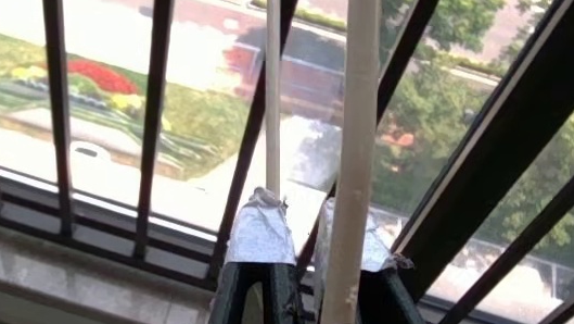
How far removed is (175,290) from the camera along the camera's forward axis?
116.0cm

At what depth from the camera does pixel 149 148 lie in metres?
0.930

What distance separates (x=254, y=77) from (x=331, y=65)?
9.5 centimetres

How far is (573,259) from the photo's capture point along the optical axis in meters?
0.976

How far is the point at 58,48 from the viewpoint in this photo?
839mm

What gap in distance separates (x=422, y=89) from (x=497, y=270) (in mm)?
309

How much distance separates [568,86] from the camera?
0.728m

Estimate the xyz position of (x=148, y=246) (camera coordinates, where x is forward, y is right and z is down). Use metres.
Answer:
(1.136, -0.226, 0.136)

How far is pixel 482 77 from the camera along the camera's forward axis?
0.782 m

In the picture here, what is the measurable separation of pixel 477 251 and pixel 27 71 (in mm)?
657

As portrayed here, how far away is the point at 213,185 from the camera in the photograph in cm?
102.5

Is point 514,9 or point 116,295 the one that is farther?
point 116,295

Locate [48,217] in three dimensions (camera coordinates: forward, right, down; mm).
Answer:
(1133, -390, 90)

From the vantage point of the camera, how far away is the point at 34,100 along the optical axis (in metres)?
0.961

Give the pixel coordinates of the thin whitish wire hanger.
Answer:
[354, 177]

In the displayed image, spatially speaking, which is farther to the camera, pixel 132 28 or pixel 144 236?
pixel 144 236

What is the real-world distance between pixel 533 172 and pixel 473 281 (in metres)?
0.262
